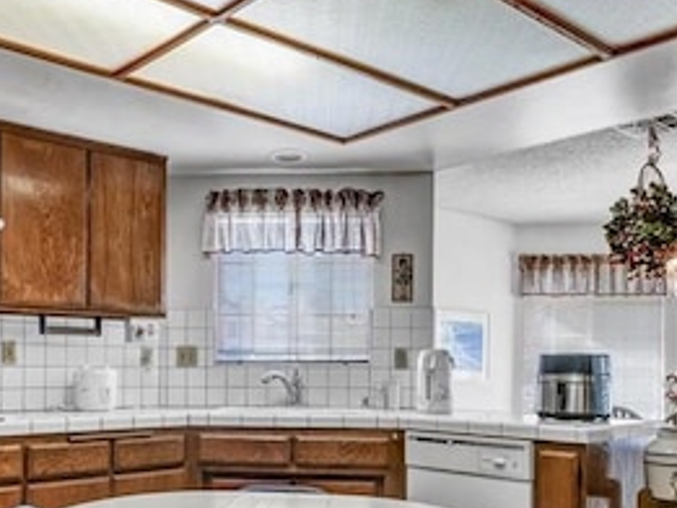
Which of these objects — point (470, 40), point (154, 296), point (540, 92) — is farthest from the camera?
point (154, 296)

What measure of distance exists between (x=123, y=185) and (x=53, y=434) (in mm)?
1289

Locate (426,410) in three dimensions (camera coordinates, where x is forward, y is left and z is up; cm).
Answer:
(389, -42, -79)

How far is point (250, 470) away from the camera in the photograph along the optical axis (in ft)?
11.4

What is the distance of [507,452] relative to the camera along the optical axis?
3.15 m

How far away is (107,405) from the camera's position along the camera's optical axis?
3.59 metres

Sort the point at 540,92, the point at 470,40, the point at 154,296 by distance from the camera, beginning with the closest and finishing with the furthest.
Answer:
the point at 470,40, the point at 540,92, the point at 154,296

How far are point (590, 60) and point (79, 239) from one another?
2206 millimetres

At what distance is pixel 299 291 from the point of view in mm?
4355

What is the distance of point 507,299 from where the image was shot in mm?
6795

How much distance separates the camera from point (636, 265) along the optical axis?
13.3 ft

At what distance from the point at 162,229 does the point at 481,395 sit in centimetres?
348

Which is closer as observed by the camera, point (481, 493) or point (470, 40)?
point (470, 40)

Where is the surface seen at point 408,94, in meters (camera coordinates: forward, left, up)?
(3.14, -0.25, 0.60)

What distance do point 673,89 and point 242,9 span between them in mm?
1710

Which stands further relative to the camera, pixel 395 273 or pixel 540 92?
pixel 395 273

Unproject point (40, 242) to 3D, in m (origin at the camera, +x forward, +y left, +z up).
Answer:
(3.36, 1.34, 0.05)

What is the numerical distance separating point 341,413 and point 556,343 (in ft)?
12.0

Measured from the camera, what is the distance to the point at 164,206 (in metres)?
3.89

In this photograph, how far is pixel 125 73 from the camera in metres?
2.81

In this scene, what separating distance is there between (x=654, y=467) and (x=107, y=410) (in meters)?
2.31

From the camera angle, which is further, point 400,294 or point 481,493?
point 400,294

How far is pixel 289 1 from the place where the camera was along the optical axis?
2.32 meters
